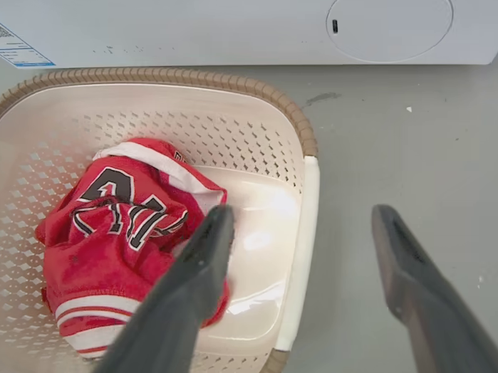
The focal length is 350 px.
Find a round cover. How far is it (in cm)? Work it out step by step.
Pixel: (390, 19)
Opposite edges: (327, 23), (452, 16)
Apparent span = √((452 - 327)² + (23 - 16)²) = 125 px
Real span ≈ 11.7 cm
Distance = focal length × real span / apparent span = 350 × 11.7 / 125 = 32.8 cm
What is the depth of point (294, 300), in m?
0.211
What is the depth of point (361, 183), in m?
0.390
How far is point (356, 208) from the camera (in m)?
0.383
